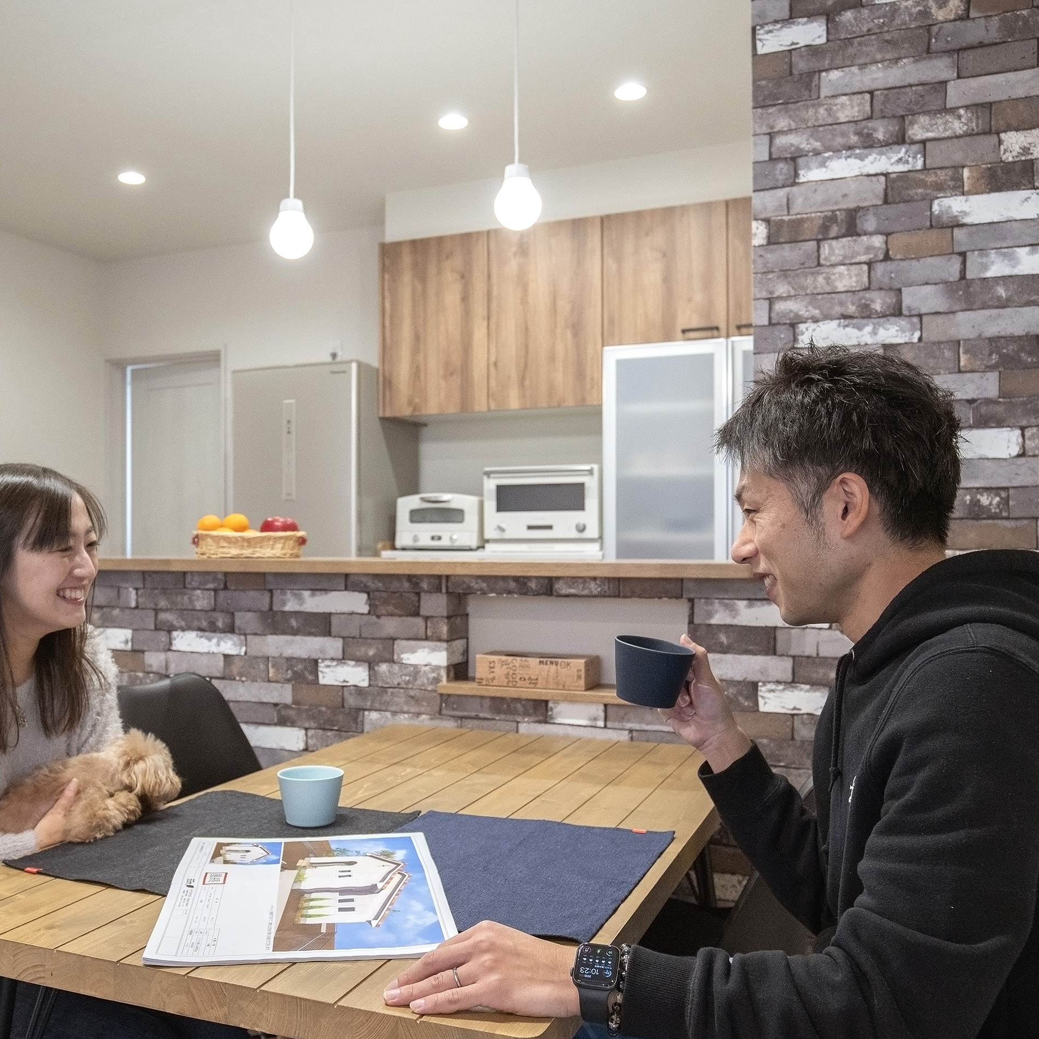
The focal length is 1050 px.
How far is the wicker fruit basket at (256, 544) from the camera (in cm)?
271.1
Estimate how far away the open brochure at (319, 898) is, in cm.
112.5
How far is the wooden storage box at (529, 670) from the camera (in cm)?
237.3
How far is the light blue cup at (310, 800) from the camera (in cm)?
143.2
